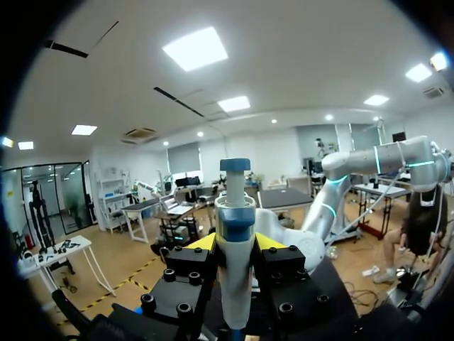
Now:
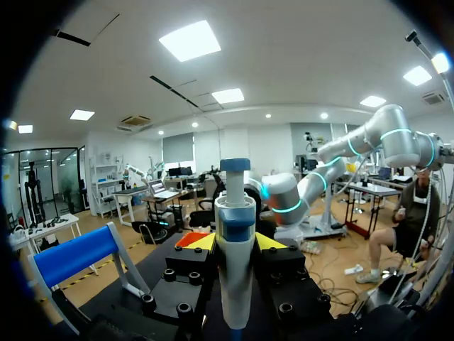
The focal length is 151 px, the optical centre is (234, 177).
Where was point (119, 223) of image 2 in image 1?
[130, 238]
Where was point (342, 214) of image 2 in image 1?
[355, 217]
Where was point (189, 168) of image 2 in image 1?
[196, 177]
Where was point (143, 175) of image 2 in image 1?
[153, 190]
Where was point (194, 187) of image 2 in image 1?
[207, 200]
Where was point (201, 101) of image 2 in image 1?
[206, 110]
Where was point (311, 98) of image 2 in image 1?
[316, 101]
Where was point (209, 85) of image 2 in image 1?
[215, 94]
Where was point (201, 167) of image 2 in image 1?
[208, 176]
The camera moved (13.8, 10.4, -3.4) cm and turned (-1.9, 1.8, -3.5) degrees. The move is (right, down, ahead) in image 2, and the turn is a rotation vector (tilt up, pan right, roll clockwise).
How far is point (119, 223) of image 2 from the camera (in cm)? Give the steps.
Same point in image 1: (130, 238)
Lens distortion: too large to triangulate
Depth ≈ 266.7 cm
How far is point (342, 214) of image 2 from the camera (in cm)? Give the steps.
Same point in image 1: (355, 217)
Lens distortion: too large to triangulate
Depth ≈ 253.5 cm
